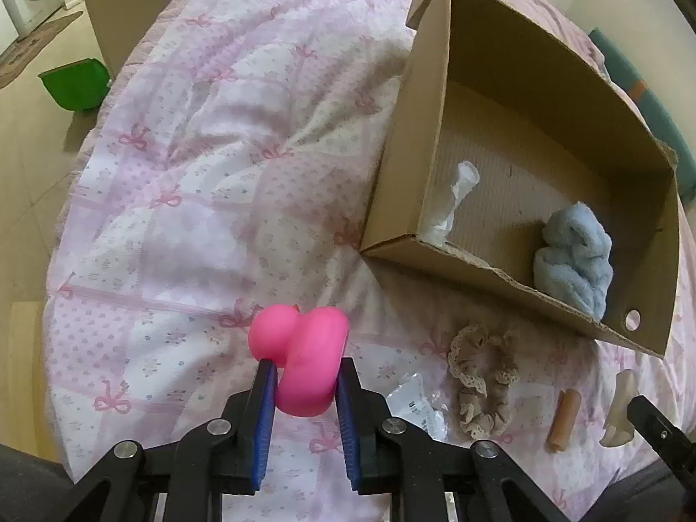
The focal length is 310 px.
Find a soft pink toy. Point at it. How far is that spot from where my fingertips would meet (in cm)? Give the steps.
Where the fingertips would meet: pixel (304, 365), depth ~ 13.1 cm
Soft pink toy: pixel (303, 355), depth ~ 10.6 cm
Ahead = object depth - fingertip depth = 10.6 - 13.1 = -2.5 cm
Right of the fingertips ~ 0.0 cm
Down from the fingertips ~ -1.0 cm
Straight-line distance = sqrt(ahead**2 + right**2 + down**2) = sqrt((-2.5)**2 + 0.0**2 + (-1.0)**2) = 2.7 cm
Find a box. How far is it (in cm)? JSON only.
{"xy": [415, 143], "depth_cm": 13.0}
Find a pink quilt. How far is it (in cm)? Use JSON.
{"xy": [207, 194], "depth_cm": 18.4}
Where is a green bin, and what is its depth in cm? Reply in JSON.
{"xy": [73, 83], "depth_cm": 59.8}
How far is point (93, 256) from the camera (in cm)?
17.0
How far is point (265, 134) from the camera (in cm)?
21.4
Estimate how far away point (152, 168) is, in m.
0.208
